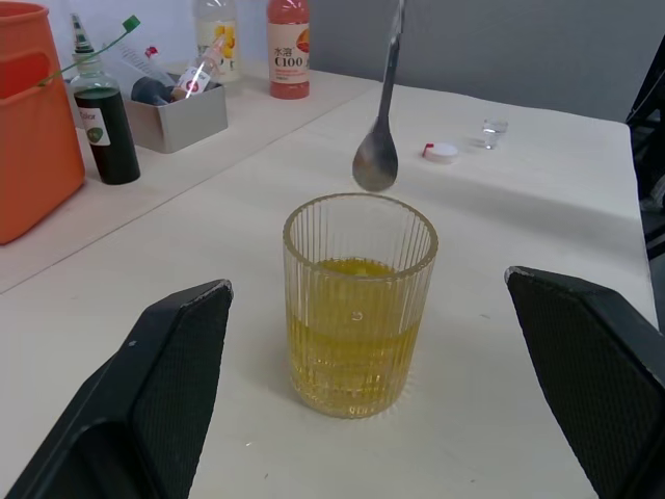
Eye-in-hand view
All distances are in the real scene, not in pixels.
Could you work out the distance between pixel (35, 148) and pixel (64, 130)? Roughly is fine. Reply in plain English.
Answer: Straight-line distance, pixel (35, 148) to pixel (64, 130): 4 centimetres.
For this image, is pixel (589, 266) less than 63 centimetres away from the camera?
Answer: yep
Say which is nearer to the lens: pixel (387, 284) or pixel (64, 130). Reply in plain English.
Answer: Between pixel (387, 284) and pixel (64, 130), the one more in the foreground is pixel (387, 284).
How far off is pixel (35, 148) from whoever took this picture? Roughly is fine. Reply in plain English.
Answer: From the look of it, pixel (35, 148) is 32 centimetres from the camera.
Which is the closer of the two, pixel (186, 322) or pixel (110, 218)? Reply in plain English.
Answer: When pixel (186, 322) and pixel (110, 218) are compared by distance to the camera, the closer is pixel (186, 322).
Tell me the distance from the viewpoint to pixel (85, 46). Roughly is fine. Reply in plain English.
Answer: The distance from the camera to pixel (85, 46) comes out to 34 centimetres.
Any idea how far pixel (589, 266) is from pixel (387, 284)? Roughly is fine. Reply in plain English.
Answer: The actual distance between pixel (589, 266) and pixel (387, 284) is close to 24 centimetres.
